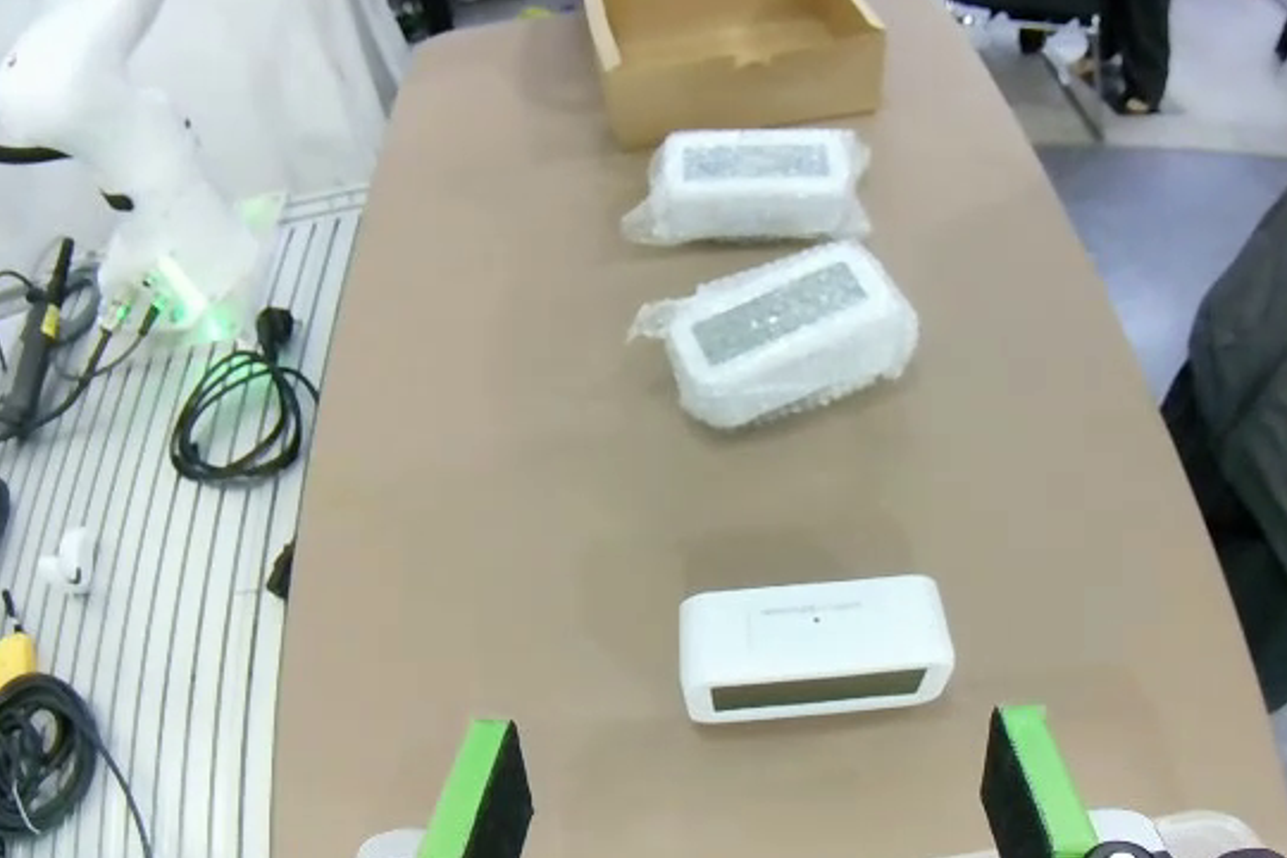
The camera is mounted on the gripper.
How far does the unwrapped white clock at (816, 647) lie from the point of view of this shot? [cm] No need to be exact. Looks like 41 cm.
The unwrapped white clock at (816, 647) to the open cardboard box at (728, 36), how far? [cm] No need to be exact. Around 67 cm, point to point.
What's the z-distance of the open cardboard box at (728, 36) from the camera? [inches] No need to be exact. Approximately 32 in.
